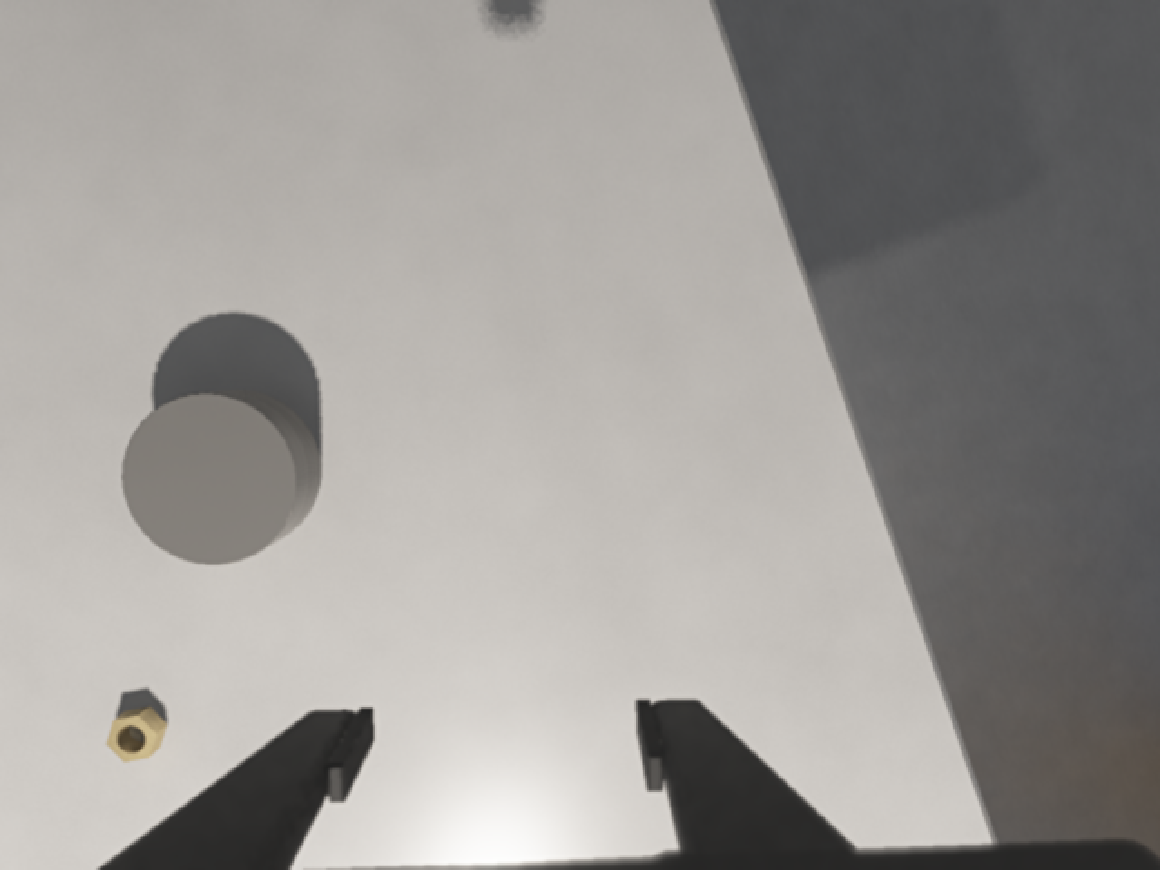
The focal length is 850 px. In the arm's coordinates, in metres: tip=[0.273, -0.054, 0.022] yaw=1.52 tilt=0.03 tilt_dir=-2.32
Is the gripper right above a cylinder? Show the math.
Cylinder: pixel (220, 475)
Going straight down, the gripper lands at: (543, 542)
Gap right in the image ≈ -0.082 m
Gap up in the image ≈ 0.024 m
Image right, in the arm's axes = (cos(yaw), sin(yaw)) = (cos(1.52), sin(1.52)) = (0.051, 0.999)
Image up, in the arm's axes = (-sin(yaw), cos(yaw)) = (-0.999, 0.051)
Move = gap right × image right + gap up × image up = -0.082 × (0.051, 0.999) + 0.024 × (-0.999, 0.051) = (-0.028, -0.081) m
Goal = tip + move = (0.273, -0.054) + (-0.028, -0.081) = (0.245, -0.135) m
Distance to move = √((-0.028)² + (-0.081)²) = 0.086 m
Lined up (within 0.02 m)? 0.086 ≥ 0.02, so no
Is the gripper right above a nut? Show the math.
Nut: pixel (127, 744)
Going straight down, the gripper lands at: (543, 542)
Gap right in the image ≈ -0.121 m
Gap up in the image ≈ -0.056 m
Image right, in the arm's axes = (cos(yaw), sin(yaw)) = (cos(1.52), sin(1.52)) = (0.051, 0.999)
Image up, in the arm's axes = (-sin(yaw), cos(yaw)) = (-0.999, 0.051)
Move = gap right × image right + gap up × image up = -0.121 × (0.051, 0.999) + (-0.056) × (-0.999, 0.051) = (0.050, -0.124) m
Goal = tip + move = (0.273, -0.054) + (0.050, -0.124) = (0.323, -0.178) m
Distance to move = √(0.050² + (-0.124)²) = 0.134 m
Lined up (within 0.02 m)? 0.134 ≥ 0.02, so no
